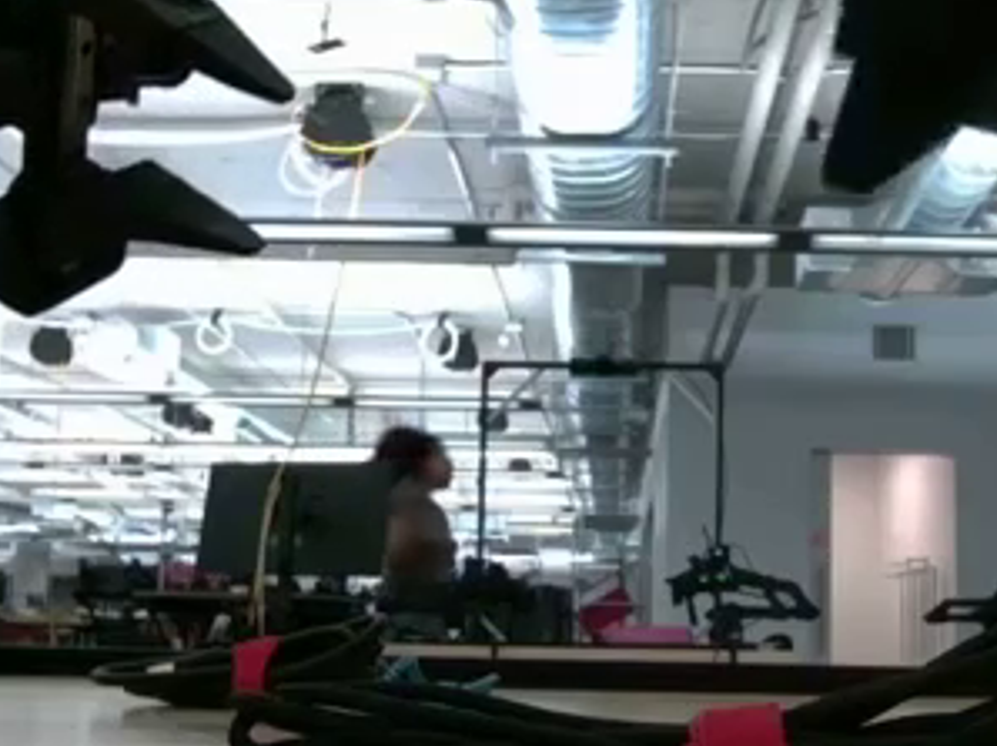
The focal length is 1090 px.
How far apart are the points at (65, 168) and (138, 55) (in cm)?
6.7
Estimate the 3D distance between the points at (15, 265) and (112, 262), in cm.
5.4
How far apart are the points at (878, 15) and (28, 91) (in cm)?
32.0
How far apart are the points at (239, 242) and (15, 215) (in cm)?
8.6
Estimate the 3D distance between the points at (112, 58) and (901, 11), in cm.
35.9
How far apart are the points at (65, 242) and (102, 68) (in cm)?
8.3
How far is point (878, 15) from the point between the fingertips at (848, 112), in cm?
2.6
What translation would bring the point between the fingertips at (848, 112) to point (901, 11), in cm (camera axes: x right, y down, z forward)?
0.4, -0.8, -2.6
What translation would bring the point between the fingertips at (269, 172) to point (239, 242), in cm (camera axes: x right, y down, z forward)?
-1.5, 2.2, 1.3
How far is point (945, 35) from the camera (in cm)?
25.7
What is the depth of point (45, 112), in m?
0.404
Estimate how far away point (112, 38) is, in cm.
43.0
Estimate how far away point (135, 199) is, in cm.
40.7
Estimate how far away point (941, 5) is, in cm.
26.1
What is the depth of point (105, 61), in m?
0.434
